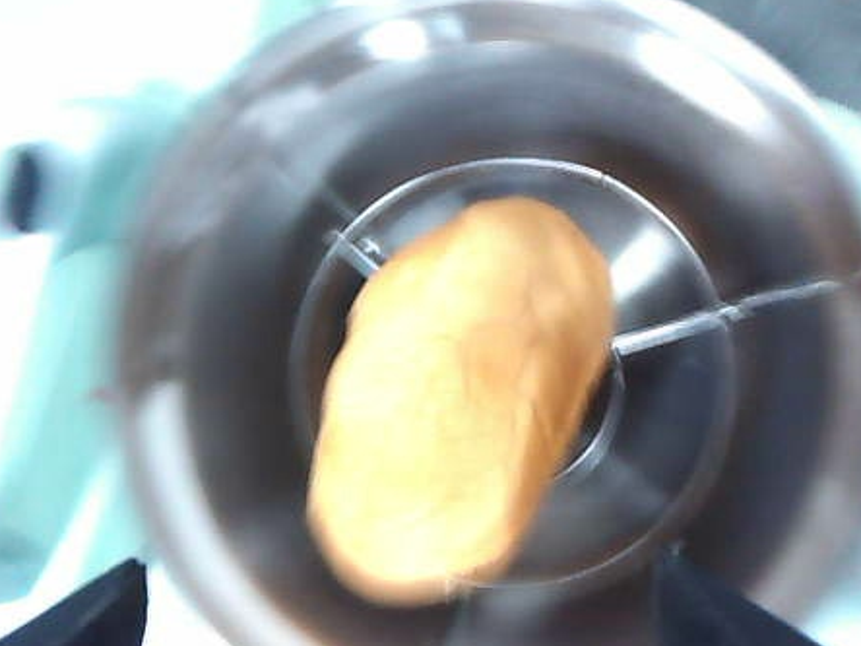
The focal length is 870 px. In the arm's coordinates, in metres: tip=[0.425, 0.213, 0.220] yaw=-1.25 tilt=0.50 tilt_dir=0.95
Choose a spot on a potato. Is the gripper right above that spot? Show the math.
Potato: at (468, 369)
Where the gripper would land: (475, 536)
Offset right in the image ≈ -0.002 m
Offset up in the image ≈ 0.032 m
Image right, in the arm's axes = (cos(yaw), sin(yaw)) = (cos(-1.25), sin(-1.25)) = (0.315, -0.949)
Image up, in the arm's axes = (-sin(yaw), cos(yaw)) = (0.949, 0.315)
Move = offset right × image right + offset up × image up = -0.002 × (0.315, -0.949) + 0.032 × (0.949, 0.315) = (0.030, 0.012) m
New position = tip + move = (0.425, 0.213) + (0.030, 0.012) = (0.455, 0.225) m
Distance to move = √(0.030² + 0.012²) = 0.032 m
Lined up (within 0.02 m)? 0.032 ≥ 0.02, so no
